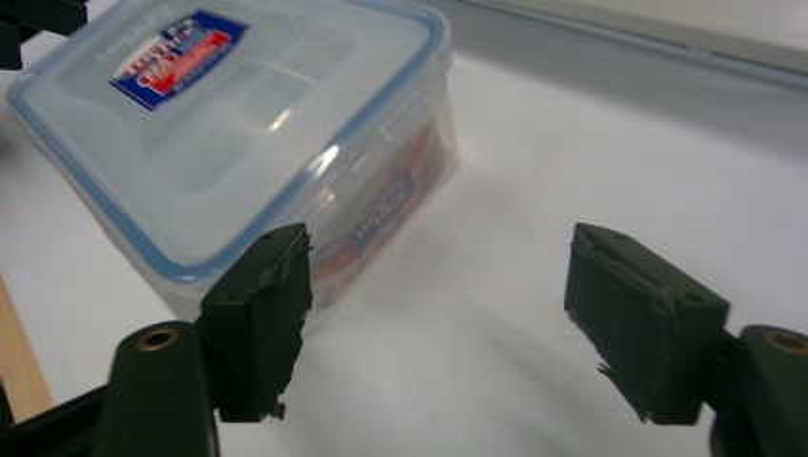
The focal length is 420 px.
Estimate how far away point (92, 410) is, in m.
0.06
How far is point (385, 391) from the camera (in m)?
0.15
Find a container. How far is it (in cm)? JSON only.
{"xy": [239, 122], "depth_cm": 14.0}
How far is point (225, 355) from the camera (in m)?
0.07
